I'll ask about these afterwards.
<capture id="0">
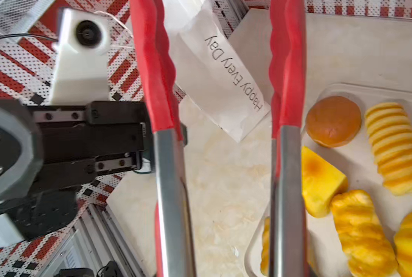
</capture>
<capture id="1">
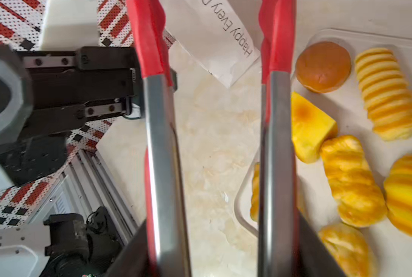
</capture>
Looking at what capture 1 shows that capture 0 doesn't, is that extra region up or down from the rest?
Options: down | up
down
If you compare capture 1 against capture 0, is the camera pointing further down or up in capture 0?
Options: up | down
up
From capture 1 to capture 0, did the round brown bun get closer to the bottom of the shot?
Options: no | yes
yes
